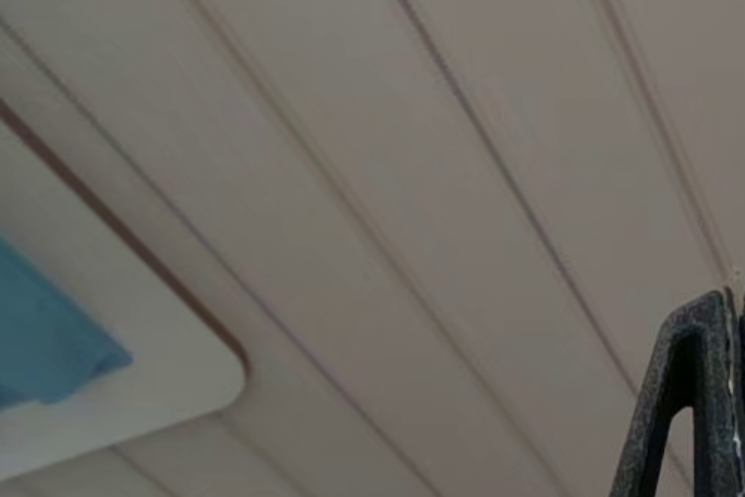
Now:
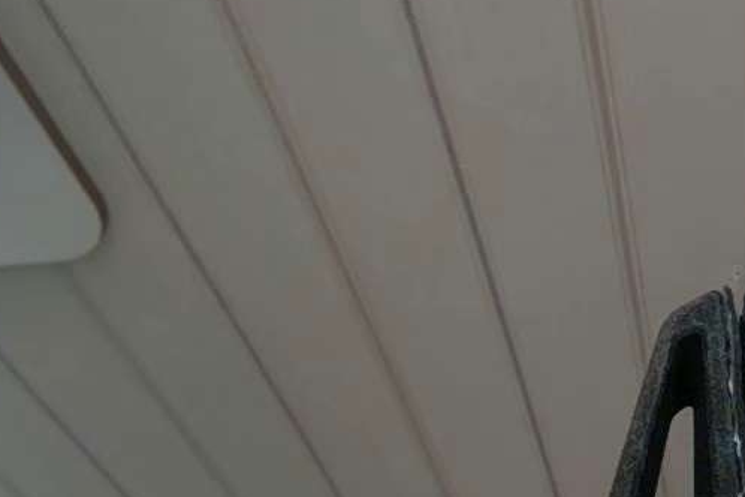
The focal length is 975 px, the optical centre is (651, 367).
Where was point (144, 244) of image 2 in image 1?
[284, 378]
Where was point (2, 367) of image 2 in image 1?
out of view
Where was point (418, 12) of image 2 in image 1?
[474, 106]
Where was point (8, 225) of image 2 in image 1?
[166, 388]
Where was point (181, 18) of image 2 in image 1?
[270, 167]
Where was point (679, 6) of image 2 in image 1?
[716, 34]
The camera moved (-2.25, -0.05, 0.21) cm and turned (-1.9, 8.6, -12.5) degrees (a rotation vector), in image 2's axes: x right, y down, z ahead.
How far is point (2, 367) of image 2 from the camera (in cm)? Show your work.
In image 1: out of view, so can't triangulate
Depth by eye ≈ 92.0 cm
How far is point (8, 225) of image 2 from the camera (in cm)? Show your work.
In image 1: (166, 388)
Lens distortion: too large to triangulate
Depth by eye ≈ 77.4 cm
